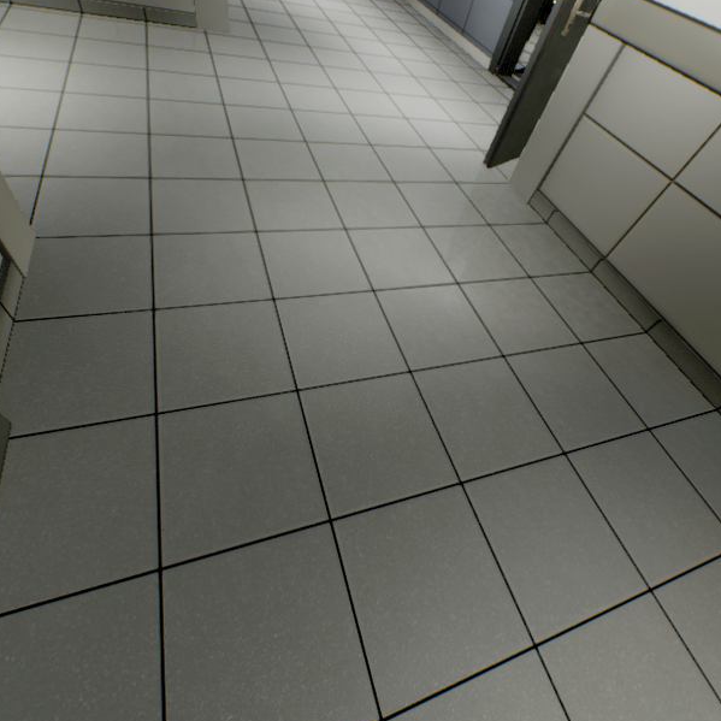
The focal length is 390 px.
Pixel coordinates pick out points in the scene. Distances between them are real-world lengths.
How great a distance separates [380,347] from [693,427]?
1.52 meters

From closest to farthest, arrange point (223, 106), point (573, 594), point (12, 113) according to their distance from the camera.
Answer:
point (573, 594) < point (12, 113) < point (223, 106)

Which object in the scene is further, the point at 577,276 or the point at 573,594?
the point at 577,276

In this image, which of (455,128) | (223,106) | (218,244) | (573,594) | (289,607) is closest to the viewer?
(289,607)

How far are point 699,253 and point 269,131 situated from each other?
2.69 meters

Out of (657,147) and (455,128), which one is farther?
(455,128)

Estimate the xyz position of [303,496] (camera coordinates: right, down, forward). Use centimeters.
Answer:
(-19, 45, 129)

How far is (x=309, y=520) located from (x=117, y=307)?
116 centimetres

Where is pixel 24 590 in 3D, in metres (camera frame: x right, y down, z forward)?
(-0.88, 0.60, 1.01)

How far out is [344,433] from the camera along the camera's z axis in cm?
145

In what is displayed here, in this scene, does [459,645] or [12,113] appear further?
[12,113]

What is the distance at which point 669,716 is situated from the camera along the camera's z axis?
1.13 metres

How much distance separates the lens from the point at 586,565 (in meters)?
1.34

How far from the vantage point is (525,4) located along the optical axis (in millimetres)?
4038

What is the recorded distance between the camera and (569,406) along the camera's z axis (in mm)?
1750

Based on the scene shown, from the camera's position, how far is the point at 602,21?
2109mm

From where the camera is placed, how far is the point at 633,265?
2.20 meters

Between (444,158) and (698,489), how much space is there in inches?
104

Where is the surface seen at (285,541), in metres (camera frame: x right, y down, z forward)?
(-0.23, 0.56, 1.20)

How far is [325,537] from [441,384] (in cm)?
79

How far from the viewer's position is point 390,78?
382 centimetres

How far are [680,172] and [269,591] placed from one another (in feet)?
8.49

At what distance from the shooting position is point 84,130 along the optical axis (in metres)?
2.27
